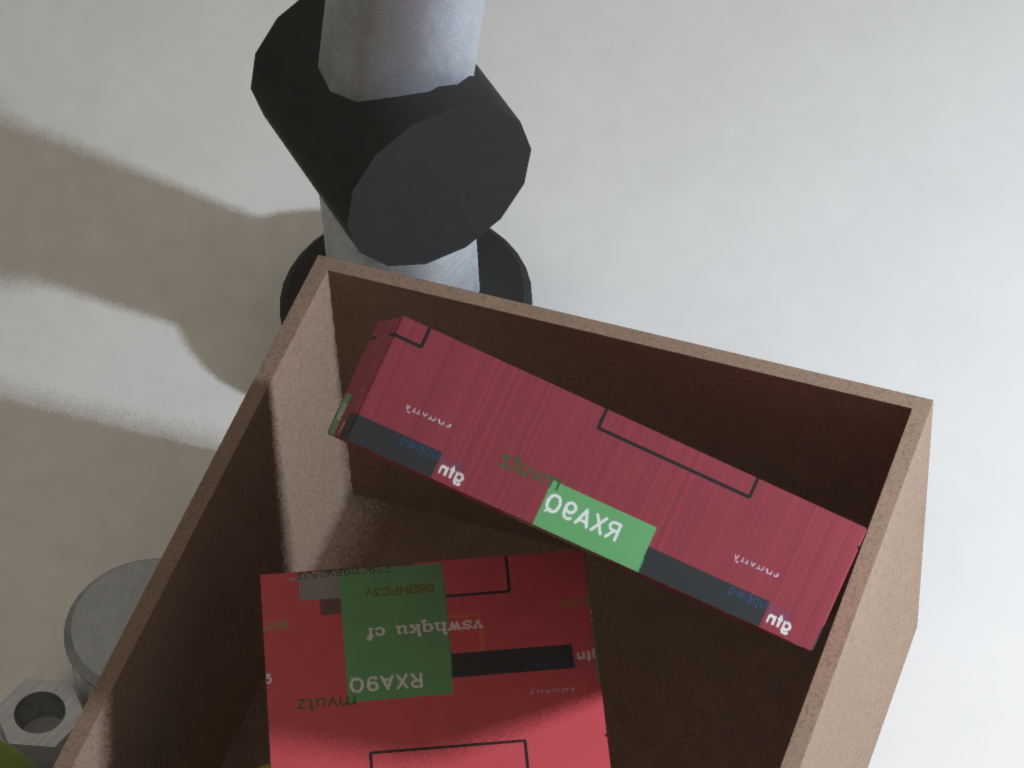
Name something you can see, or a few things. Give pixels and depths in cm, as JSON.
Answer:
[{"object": "nut", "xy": [33, 707], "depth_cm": 180.1}]

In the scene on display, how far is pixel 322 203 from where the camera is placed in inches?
73.57

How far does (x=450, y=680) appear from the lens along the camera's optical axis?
161.5cm

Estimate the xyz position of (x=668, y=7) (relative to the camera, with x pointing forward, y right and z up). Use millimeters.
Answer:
(2116, 89, 213)

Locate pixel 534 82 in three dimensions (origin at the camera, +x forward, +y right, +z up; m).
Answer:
(2.080, 0.013, 0.168)

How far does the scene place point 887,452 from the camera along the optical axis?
5.648 ft

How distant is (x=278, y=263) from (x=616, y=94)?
21.9 centimetres

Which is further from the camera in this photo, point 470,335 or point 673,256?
point 673,256

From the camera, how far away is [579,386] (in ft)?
5.783

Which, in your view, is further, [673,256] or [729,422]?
[673,256]

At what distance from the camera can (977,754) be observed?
5.818 feet

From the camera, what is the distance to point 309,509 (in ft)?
5.981

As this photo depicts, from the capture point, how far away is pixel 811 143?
2.041m

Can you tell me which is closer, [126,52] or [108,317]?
[108,317]

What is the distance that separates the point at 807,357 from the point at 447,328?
0.255 metres

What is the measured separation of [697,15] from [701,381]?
43.4cm

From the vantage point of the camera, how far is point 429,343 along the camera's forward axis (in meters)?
1.515

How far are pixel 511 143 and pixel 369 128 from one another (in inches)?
2.97
